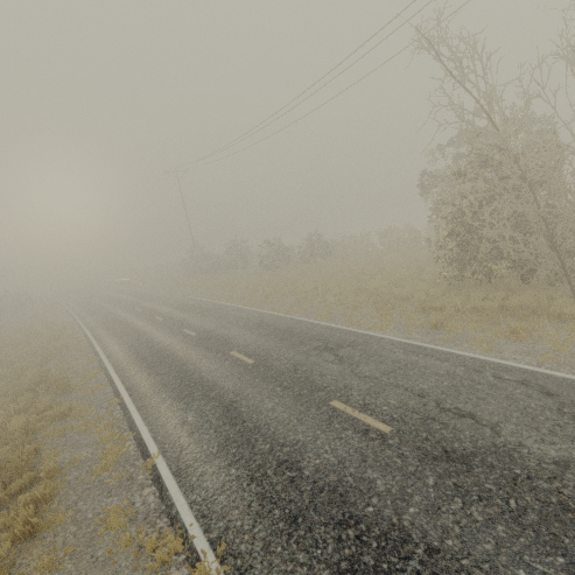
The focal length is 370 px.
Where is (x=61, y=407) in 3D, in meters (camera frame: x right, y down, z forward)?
(-7.28, 3.88, 12.18)

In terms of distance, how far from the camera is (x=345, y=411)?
802 centimetres

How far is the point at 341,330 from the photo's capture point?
43.6ft

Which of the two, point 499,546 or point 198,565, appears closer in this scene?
point 499,546

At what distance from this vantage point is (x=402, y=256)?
907 inches

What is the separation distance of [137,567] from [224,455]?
230 centimetres

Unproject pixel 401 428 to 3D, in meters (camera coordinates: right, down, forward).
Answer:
(2.14, 2.64, 6.99)

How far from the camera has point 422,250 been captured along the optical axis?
2417 centimetres

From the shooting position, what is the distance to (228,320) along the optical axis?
60.2 feet

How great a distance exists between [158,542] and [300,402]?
3.90 m

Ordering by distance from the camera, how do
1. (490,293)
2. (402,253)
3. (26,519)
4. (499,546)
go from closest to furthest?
(499,546) → (26,519) → (490,293) → (402,253)

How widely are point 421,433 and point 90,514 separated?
6414 millimetres

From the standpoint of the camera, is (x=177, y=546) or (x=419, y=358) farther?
(x=419, y=358)

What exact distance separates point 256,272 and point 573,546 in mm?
28134

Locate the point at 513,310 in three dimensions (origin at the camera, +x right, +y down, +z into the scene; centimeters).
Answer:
(693, 73, 1136)

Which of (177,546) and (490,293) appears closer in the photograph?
(177,546)

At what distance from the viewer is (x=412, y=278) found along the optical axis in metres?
17.8

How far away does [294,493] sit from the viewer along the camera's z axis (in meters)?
6.13

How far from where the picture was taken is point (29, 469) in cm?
917

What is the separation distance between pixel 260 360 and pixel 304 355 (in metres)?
1.47

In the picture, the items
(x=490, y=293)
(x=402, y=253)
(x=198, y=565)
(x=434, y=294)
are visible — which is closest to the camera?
(x=198, y=565)

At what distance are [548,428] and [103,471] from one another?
898 centimetres
